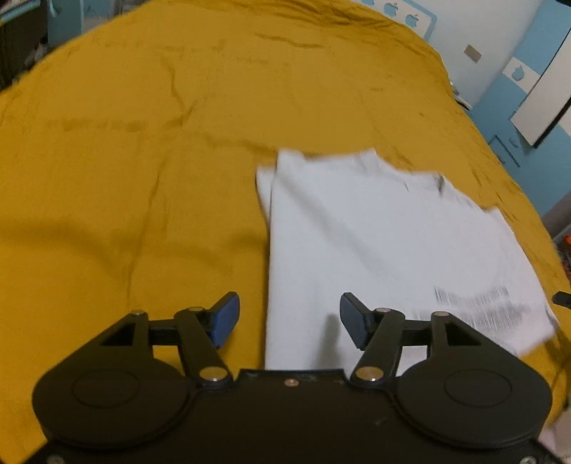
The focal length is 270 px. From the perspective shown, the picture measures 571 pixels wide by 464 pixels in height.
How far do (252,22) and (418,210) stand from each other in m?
0.926

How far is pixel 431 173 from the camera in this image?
42.1 cm

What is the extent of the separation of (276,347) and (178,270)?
94 mm

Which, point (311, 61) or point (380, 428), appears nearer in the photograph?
point (380, 428)

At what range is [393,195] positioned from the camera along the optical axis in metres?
0.340

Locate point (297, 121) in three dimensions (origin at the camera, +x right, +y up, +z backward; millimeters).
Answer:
(8, 171, -385)

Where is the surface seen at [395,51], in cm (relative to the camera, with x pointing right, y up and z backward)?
(55.2, 96.7, -110.0)

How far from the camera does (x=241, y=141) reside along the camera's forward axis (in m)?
0.317

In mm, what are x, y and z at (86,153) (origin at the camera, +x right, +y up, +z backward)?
(-227, 87, -217)

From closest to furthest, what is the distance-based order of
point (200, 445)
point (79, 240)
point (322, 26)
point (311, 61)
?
point (200, 445) → point (79, 240) → point (311, 61) → point (322, 26)

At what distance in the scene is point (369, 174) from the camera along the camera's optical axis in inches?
13.82

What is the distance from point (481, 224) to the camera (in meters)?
0.389

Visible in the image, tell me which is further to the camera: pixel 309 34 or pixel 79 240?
pixel 309 34

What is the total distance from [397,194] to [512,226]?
1.262 ft

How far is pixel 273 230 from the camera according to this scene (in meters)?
0.234

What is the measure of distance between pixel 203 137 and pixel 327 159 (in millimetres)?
162

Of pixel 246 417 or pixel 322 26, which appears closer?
pixel 246 417

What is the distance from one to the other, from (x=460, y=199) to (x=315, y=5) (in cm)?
125.0

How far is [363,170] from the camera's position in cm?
35.2

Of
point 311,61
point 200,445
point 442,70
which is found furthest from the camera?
point 442,70

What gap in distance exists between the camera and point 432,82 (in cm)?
108.1

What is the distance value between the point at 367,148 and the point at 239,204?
0.251 m

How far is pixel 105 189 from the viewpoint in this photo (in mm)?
200
